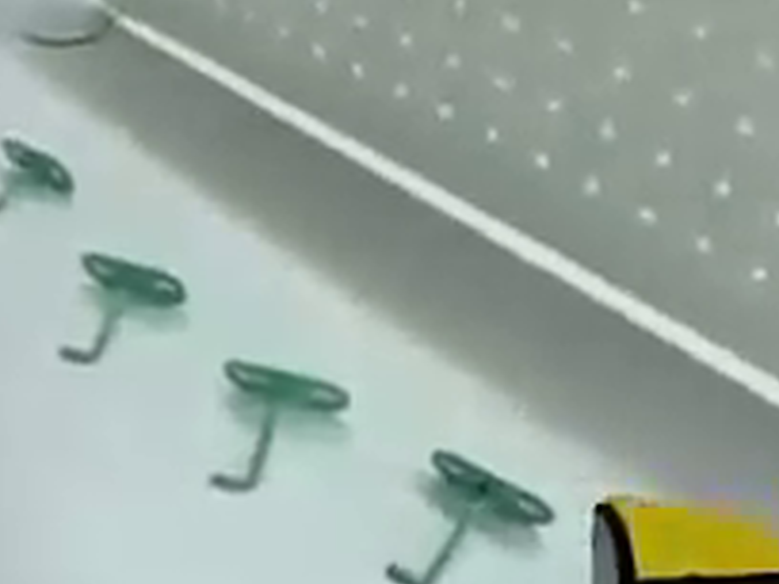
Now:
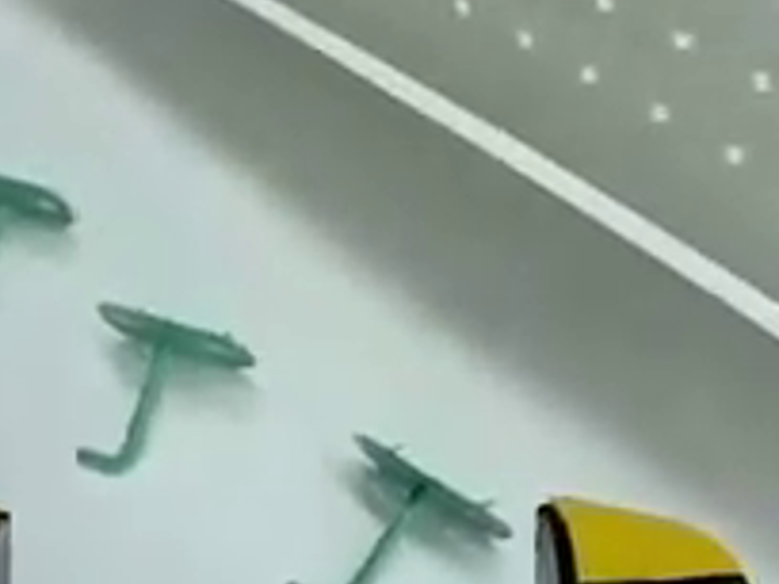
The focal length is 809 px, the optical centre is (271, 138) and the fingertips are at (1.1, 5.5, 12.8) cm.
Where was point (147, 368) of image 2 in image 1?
[263, 413]
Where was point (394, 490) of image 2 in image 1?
[462, 493]
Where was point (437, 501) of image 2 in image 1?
[496, 498]
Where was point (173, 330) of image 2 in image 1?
[292, 381]
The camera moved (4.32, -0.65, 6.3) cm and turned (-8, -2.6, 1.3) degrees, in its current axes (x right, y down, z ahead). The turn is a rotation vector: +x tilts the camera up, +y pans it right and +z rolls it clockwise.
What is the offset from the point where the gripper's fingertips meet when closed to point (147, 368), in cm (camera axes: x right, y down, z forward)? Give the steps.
Match in image 1: (263, 413)
Lens distortion: small
Without the rotation = (263, 413) rotated by (8, 2.6, -1.3) degrees = (304, 292)
Shift in x = 304 - 147 = 157 px
Pixels from centre = 304 - 271 = 33 px
Depth = (focal length × move right - pixels from centre × move ahead) / shift = (809 × 4.32 - 33 × 6.3) / 157 = (3494.88 - 207.9) / 157 = 3286.98 / 157 = 20.9 cm
Right of the camera ≈ -3.3 cm
Down from the camera ≈ 6.2 cm
From the fingertips = (right, down, depth) - fingertips = (-3.3, 6.2, 20.9) - (1.1, 5.5, 12.8) = (-4.4, 0.7, 8.1) cm
Between the fingers? no
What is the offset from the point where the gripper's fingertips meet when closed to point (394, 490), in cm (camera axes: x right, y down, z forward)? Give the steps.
Match in image 1: (462, 493)
Lens distortion: too large to triangulate
Depth by eye ≈ 18.5 cm
Right of the camera ≈ 3.0 cm
Down from the camera ≈ 8.7 cm
From the fingertips = (right, down, depth) - fingertips = (3.0, 8.7, 18.5) - (1.1, 5.5, 12.8) = (1.9, 3.2, 5.7) cm
Between the fingers? no
